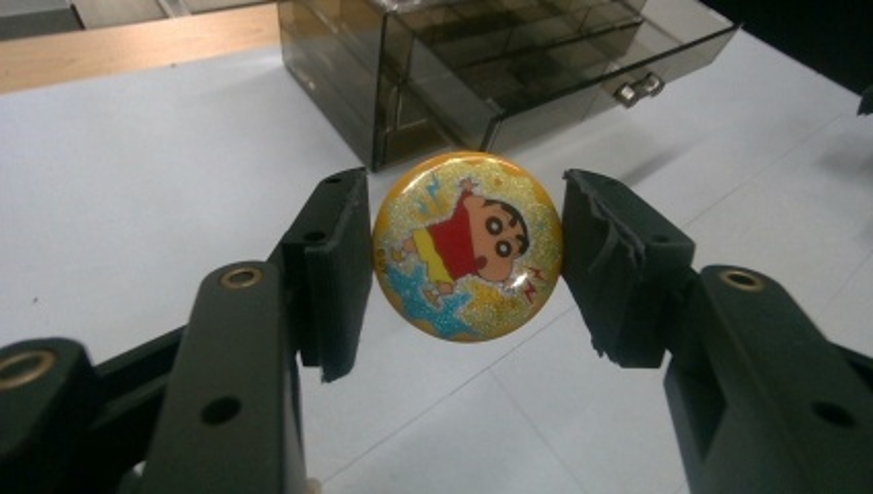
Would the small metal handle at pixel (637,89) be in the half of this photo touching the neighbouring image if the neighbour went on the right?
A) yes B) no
A
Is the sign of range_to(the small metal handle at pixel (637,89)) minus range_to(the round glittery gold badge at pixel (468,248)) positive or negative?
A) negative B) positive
B
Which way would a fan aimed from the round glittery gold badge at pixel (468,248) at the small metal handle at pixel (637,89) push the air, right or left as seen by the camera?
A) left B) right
B
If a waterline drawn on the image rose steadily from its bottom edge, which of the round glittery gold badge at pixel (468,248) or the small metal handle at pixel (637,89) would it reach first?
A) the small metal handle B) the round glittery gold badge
B
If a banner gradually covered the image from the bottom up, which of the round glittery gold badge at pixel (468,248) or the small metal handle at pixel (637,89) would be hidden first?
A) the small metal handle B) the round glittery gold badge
B
